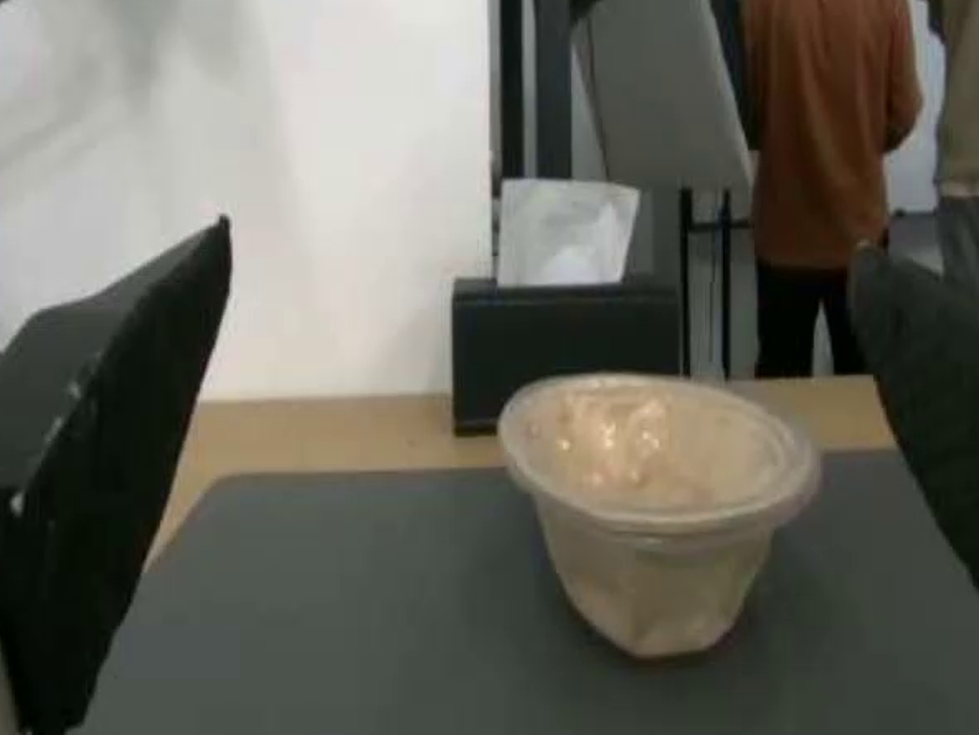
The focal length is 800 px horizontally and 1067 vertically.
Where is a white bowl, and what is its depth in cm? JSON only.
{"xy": [661, 481], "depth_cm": 45.5}
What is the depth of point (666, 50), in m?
1.791
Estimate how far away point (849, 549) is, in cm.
45.7
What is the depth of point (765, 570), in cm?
43.9
